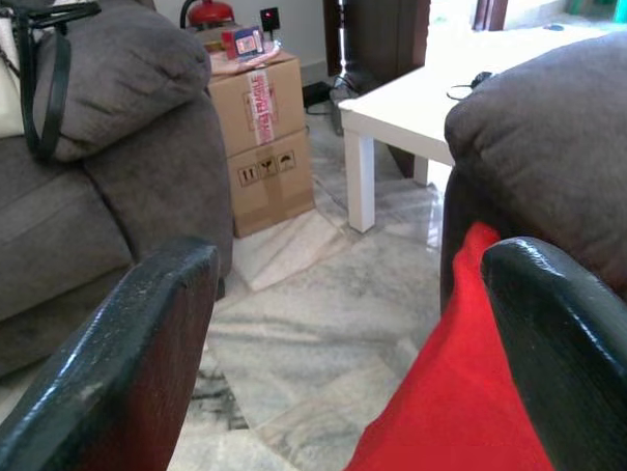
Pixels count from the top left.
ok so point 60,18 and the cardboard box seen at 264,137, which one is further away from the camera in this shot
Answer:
My answer is the cardboard box seen at 264,137.
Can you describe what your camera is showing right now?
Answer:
I see a room with a marble-look floor, with dark grey upholstered seats on both sides, stacked boxes and a white table towards the back, and a bright red cloth near my gripper.
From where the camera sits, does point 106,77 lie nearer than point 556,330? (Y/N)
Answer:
N.
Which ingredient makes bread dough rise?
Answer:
Yeast.
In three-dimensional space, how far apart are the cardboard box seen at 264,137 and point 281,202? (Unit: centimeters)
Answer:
They're about 18.5 cm apart.
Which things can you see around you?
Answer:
I can see grey padded seats, cardboard boxes, a white table, a red cloth, a bag with dark straps and part of a fire extinguisher.
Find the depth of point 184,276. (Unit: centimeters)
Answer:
Estimated at 7.8 cm.
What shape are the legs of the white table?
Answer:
They are straight and square-edged, like upright rectangular posts.
